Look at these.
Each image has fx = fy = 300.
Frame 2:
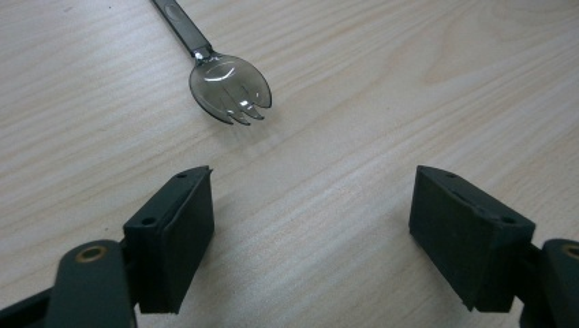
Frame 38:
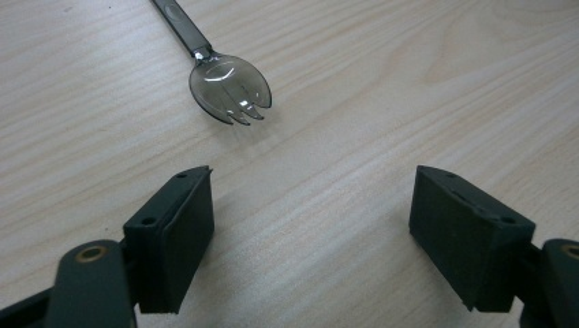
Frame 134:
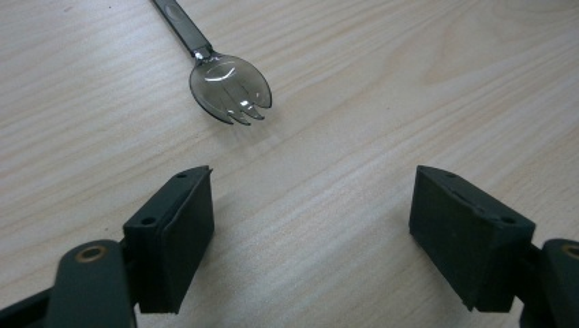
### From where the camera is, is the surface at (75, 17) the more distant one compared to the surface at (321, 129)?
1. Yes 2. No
1

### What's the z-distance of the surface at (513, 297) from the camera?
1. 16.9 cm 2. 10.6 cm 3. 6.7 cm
3

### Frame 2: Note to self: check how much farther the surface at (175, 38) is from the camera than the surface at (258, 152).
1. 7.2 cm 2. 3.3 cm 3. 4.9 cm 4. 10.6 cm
2

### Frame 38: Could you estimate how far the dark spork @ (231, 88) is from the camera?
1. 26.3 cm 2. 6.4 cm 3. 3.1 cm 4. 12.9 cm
4

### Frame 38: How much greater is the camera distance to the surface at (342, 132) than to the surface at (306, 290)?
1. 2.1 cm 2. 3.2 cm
2

